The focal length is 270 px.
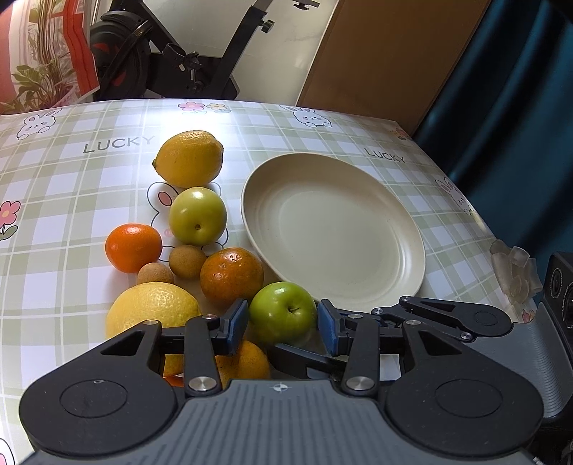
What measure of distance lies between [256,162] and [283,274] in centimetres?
15.4

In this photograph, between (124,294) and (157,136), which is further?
(157,136)

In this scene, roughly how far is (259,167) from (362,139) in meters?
0.265

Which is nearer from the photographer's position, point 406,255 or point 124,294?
point 124,294

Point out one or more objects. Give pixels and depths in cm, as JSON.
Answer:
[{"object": "pale green round fruit", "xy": [198, 216], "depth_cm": 18.3}, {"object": "checked tablecloth", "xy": [72, 200], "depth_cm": 19.5}, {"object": "lemon", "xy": [189, 157], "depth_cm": 20.9}, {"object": "green apple", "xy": [283, 311], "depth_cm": 14.1}, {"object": "big yellow citrus", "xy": [154, 308], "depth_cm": 12.4}, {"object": "mandarin", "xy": [133, 246], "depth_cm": 16.0}]

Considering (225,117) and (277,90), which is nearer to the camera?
(225,117)

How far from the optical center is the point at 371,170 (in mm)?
366

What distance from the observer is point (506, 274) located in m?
0.298

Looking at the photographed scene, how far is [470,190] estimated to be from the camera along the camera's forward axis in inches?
19.28

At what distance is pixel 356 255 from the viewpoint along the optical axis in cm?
25.2

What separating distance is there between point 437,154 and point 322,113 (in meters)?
0.334

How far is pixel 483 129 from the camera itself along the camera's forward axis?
1.429 feet

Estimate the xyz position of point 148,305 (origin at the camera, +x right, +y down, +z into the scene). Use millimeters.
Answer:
(-69, 33, 124)

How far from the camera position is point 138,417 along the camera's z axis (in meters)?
0.044

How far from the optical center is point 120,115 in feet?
0.955

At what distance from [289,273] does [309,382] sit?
0.151 meters

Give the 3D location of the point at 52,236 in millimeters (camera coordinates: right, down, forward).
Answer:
(-197, -5, 169)

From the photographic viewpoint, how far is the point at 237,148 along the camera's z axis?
30.7 centimetres
